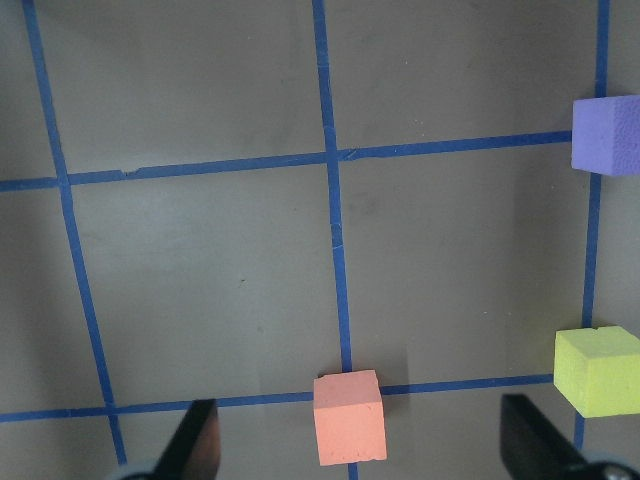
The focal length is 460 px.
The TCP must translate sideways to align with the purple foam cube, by 21.1 cm right.
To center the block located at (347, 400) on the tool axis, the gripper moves 1.0 cm right and 10.9 cm down.
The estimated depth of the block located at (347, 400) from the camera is 41.5 cm.
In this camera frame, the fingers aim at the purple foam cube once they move up.
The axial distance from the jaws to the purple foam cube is 21.4 cm.
